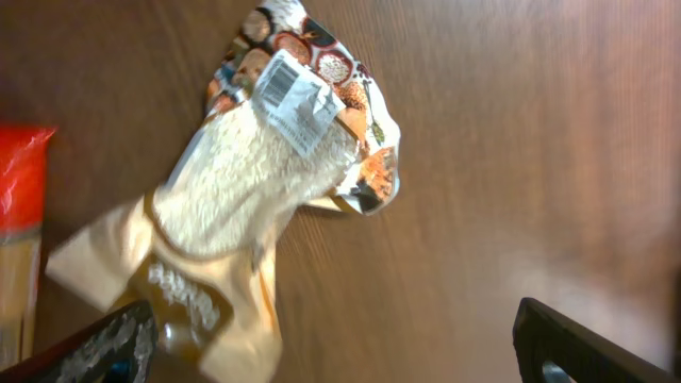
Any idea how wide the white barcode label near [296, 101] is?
around 4.8cm
